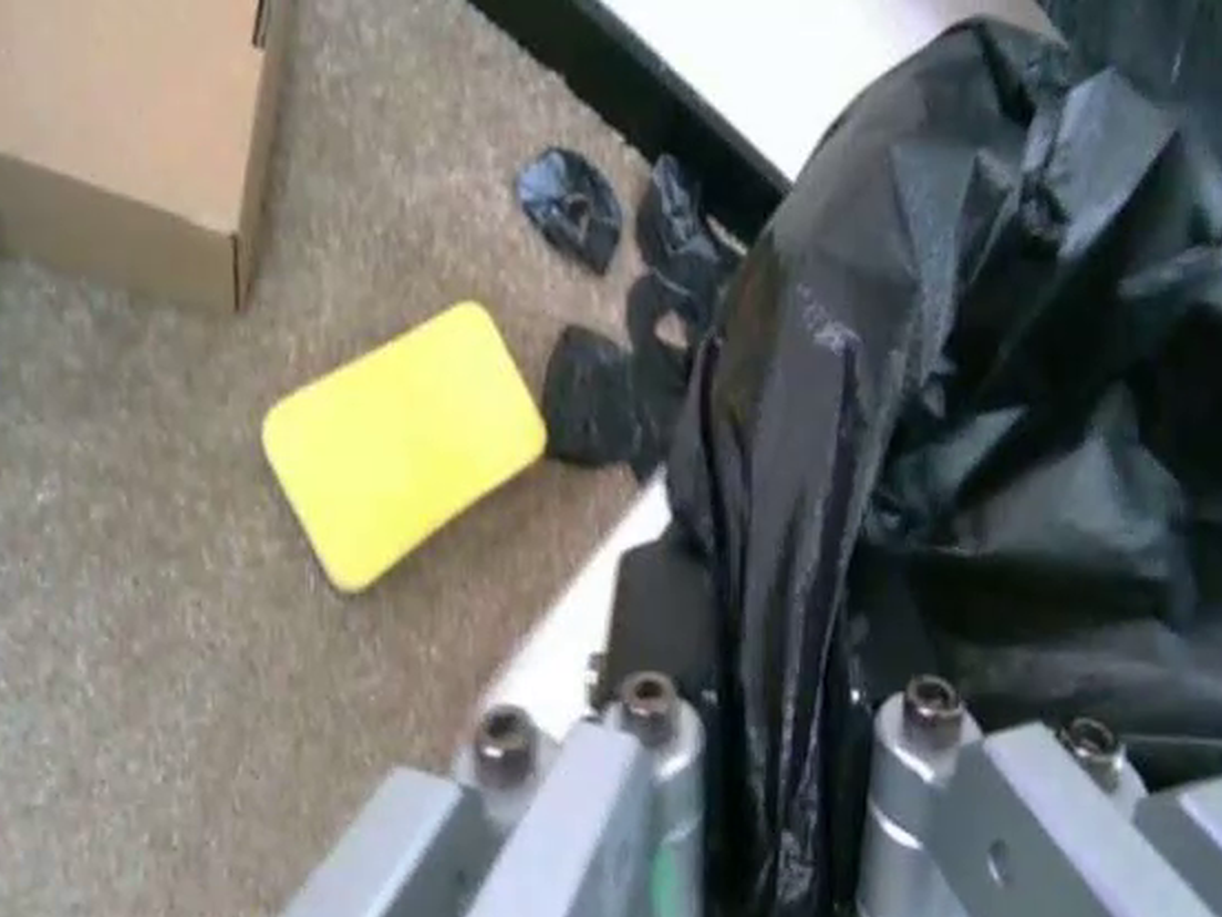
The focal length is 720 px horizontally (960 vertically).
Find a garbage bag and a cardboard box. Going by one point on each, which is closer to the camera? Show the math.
Garbage bag: at (567, 198), depth ≈ 41.6 cm
Cardboard box: at (129, 109), depth ≈ 26.2 cm
Depths: 26.2 < 41.6
Answer: cardboard box
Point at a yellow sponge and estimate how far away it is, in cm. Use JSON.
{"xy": [395, 441], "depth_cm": 31.9}
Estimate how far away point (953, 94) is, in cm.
12.3
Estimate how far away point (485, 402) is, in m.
0.34
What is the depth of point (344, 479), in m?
0.31
